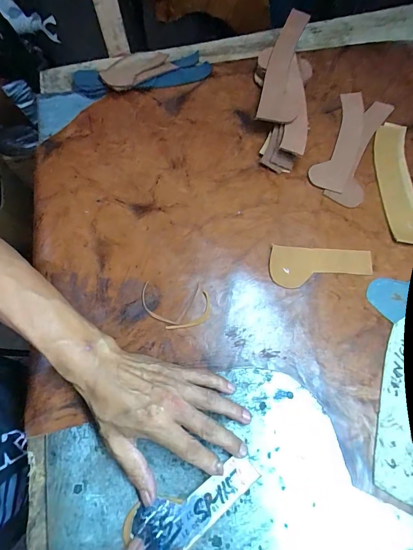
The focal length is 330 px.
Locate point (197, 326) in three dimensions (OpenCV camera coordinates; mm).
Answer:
(-11, 59, 375)

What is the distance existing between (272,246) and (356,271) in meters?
0.107

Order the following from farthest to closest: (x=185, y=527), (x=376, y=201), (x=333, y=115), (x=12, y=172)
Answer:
(x=12, y=172), (x=333, y=115), (x=376, y=201), (x=185, y=527)

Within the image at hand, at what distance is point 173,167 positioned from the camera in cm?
47.2

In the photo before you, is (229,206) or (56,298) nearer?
(56,298)

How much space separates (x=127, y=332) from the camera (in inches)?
14.72

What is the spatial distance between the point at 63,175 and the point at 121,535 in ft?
1.414

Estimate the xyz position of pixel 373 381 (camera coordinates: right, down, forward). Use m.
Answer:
(0.179, 0.115, 0.350)

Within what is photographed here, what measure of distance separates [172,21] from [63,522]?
1453 mm

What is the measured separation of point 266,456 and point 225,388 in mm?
76

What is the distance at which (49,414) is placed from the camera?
0.335 metres

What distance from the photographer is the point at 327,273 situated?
39.8cm

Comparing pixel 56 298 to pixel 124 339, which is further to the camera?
pixel 124 339

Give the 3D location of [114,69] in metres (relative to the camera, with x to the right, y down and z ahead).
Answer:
(-0.160, -0.356, 0.564)

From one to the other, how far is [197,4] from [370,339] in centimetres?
118.3

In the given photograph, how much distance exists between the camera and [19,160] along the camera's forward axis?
1312 millimetres

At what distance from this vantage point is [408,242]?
40.9cm

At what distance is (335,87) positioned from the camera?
0.545 metres

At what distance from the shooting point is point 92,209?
440 millimetres

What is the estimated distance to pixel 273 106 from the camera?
0.480 metres

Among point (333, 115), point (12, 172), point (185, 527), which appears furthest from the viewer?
point (12, 172)

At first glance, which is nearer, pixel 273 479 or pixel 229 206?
pixel 273 479

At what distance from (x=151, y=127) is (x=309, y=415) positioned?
1.487ft
